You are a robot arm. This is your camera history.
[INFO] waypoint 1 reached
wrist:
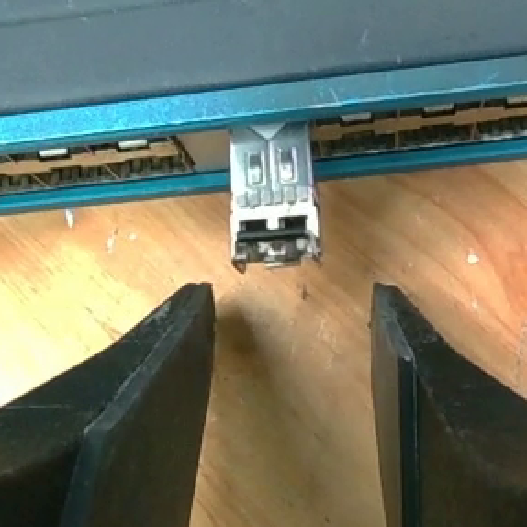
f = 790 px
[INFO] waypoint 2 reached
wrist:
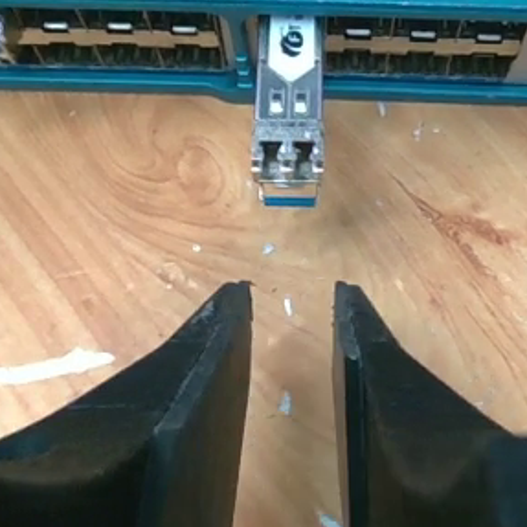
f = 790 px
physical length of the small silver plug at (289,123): 1.5 inches
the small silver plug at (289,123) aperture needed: 0.5 inches
